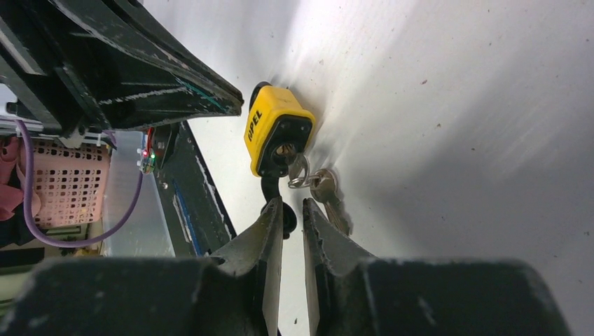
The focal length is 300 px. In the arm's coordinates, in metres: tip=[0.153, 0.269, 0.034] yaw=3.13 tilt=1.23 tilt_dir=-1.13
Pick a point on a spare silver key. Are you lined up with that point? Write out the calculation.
Spare silver key: at (329, 199)
Where the gripper would land if it went straight down: (329, 204)
Gap right in the picture: about 0.001 m
Gap up in the picture: about 0.002 m
Picture right, in the arm's axes = (cos(yaw), sin(yaw)) = (cos(3.13), sin(3.13)) = (-1.000, 0.012)
Picture up, in the arm's axes = (-sin(yaw), cos(yaw)) = (-0.012, -1.000)
Move = gap right * picture right + gap up * picture up = 0.001 * (-1.000, 0.012) + 0.002 * (-0.012, -1.000) = (-0.001, -0.002) m
New position = tip + move = (0.153, 0.269) + (-0.001, -0.002) = (0.152, 0.267) m
Length of the move = sqrt((-0.001)^2 + (-0.002)^2) = 0.002 m
Lined up (within 0.02 m)? 0.002 < 0.02, so yes
